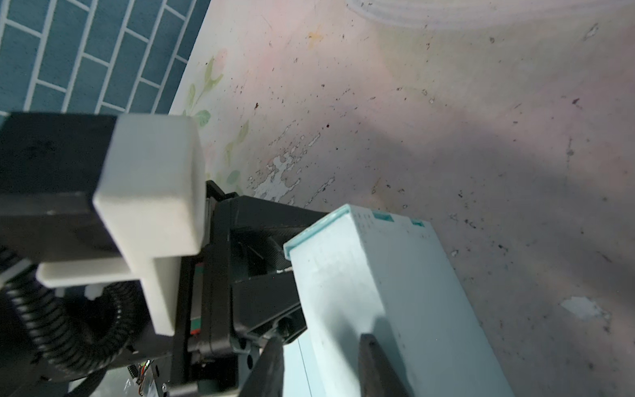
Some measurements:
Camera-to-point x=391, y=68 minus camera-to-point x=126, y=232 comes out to 15 centimeters.
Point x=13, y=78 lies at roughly 40 centimeters from the camera.
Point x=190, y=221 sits 8 centimeters from the camera.
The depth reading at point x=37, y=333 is 9 centimeters.
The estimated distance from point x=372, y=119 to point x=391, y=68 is 4 centimeters.
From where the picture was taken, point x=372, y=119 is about 23 centimeters away.
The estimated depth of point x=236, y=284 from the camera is 12 centimeters.
